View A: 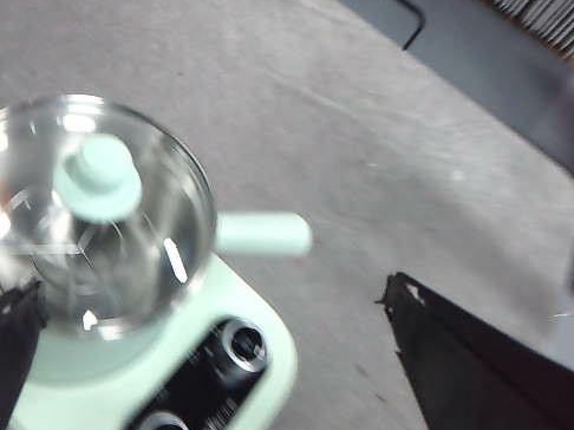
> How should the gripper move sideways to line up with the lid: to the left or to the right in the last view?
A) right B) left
B)
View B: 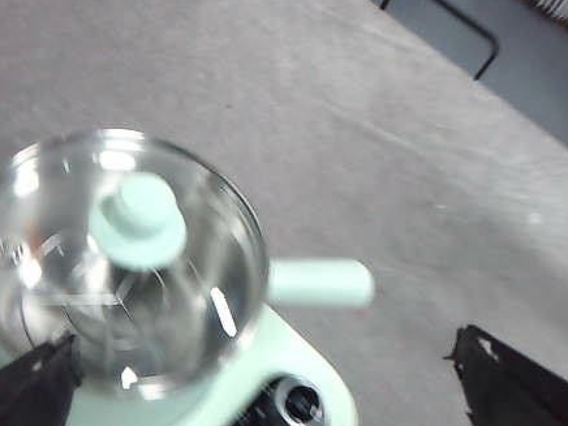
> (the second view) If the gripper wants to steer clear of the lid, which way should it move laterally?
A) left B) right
B)
